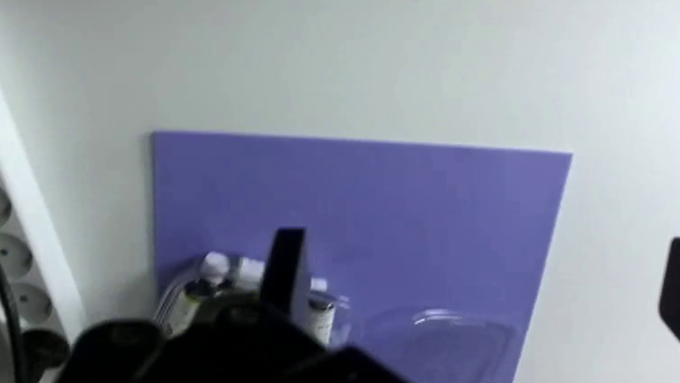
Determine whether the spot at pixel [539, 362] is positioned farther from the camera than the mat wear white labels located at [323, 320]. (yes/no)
Yes
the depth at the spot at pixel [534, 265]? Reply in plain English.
570mm or so.
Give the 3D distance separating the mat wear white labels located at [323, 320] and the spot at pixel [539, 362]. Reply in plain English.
I'd say 240mm.
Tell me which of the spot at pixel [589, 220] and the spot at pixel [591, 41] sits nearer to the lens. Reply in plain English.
The spot at pixel [591, 41], it seems.
